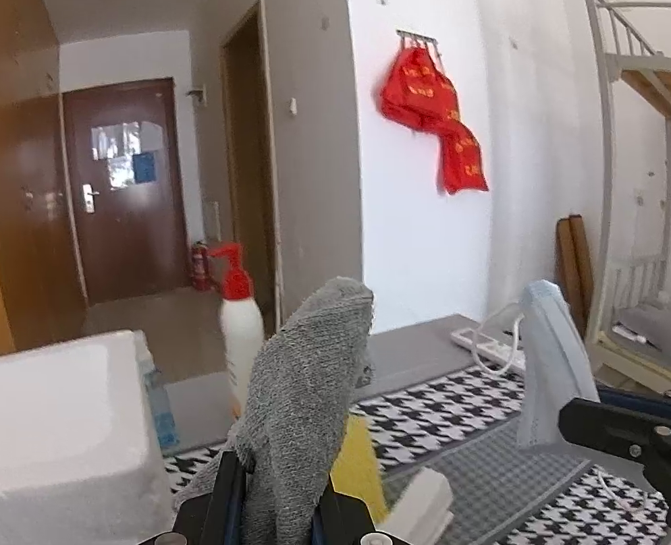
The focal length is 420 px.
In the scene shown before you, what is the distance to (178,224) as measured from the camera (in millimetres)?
3682

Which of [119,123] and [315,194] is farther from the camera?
[119,123]

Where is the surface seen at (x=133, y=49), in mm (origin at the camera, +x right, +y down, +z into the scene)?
(-1719, -2183, 3142)

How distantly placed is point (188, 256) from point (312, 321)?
3.942 m

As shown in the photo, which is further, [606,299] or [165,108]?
[165,108]

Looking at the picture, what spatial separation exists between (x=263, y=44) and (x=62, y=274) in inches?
74.40

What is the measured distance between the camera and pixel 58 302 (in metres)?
1.994

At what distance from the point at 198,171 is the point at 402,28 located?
105.51 inches

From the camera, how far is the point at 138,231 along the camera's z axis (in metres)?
3.498

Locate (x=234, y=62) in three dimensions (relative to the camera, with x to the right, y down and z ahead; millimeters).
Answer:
(-621, -1486, 2564)

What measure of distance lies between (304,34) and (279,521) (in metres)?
1.931

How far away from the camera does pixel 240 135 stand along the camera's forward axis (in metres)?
2.707

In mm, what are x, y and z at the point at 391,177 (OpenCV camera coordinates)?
(218, -365, 1545)

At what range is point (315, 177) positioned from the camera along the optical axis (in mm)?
1785

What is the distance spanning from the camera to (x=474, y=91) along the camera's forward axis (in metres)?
1.679

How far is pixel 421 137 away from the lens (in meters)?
1.577

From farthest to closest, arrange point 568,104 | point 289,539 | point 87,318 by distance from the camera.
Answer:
point 87,318 → point 568,104 → point 289,539

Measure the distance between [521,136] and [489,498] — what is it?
1981 mm

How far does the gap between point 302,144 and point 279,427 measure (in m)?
1.860

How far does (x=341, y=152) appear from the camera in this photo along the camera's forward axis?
5.161 ft

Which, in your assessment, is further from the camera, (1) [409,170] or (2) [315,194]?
(2) [315,194]

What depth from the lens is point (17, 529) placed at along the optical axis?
0.373 feet

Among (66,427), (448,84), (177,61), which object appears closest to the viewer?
(66,427)
